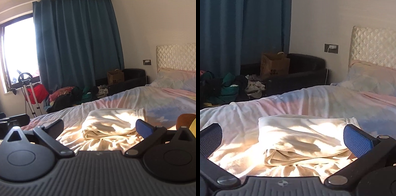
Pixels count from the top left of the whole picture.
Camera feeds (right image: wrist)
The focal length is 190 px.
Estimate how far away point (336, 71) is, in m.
1.82
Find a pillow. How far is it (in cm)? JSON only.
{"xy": [390, 85], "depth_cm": 108.9}
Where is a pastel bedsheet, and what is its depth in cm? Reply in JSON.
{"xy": [236, 119], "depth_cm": 80.8}
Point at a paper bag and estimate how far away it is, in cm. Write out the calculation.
Pixel: (275, 66)
Edge pixels: (260, 66), (289, 64)
Apparent size = √((289 − 260)² + (66 − 64)²) = 29 px
Physical size ≈ 32.0 cm
Distance from the camera = focal length × physical size ÷ apparent size = 190 × 32.0 ÷ 29 = 209.7 cm
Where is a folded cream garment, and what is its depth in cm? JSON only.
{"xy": [302, 139], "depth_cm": 56.6}
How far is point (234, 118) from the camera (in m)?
0.81
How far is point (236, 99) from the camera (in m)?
1.45
